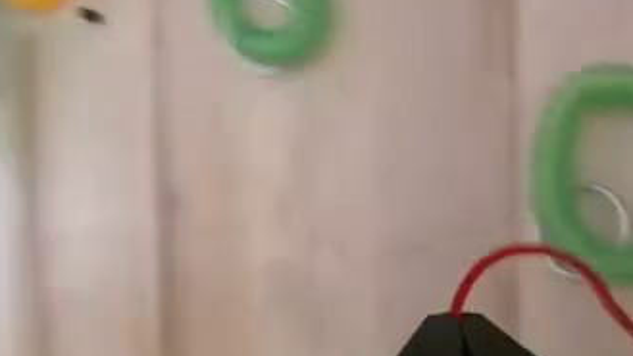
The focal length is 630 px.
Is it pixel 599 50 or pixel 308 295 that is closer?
pixel 599 50

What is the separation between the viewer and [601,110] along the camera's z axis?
15.2cm

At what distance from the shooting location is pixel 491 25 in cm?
17.2

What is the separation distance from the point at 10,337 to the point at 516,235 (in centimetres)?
23.7

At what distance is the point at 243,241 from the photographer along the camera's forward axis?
0.219 m

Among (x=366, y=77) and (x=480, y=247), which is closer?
(x=480, y=247)

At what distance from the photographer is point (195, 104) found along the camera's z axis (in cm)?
23.5

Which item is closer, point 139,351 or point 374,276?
point 374,276

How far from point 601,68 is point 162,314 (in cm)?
17.5

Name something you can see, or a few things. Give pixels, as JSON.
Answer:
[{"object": "green loop band", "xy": [626, 172]}, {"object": "thin red band", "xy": [603, 293]}]

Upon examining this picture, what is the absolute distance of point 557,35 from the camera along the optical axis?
0.162 m

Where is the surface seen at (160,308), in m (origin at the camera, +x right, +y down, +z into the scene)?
(-0.058, 0.050, 0.240)

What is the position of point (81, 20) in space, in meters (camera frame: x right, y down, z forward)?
(-0.093, -0.063, 0.273)

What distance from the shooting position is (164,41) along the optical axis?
24.5 centimetres

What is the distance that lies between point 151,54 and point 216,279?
0.089 m

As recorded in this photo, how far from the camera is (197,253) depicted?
0.231 m

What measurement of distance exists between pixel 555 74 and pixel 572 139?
19 mm

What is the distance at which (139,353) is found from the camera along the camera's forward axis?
0.806 feet
